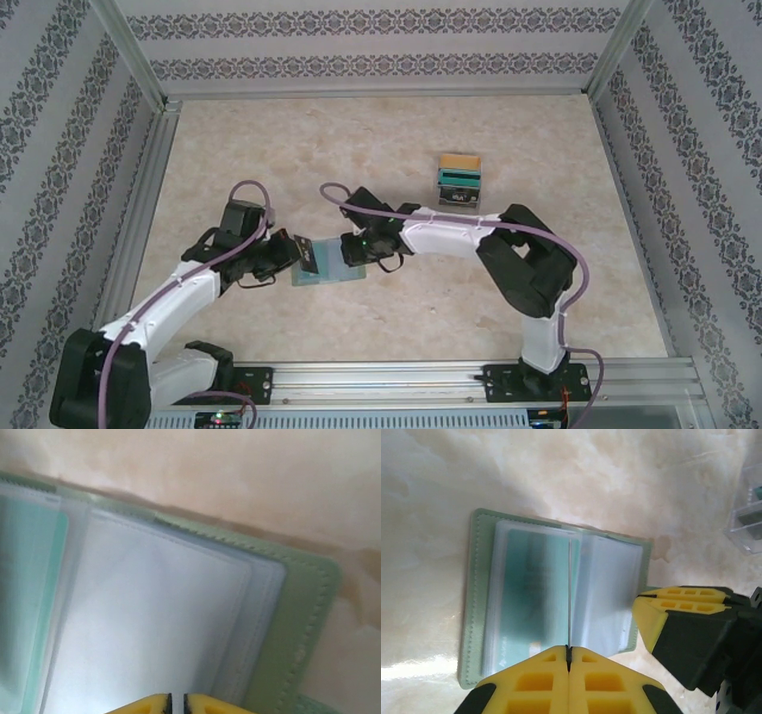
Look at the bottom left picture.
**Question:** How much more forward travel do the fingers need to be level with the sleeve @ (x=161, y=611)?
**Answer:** 0.016 m

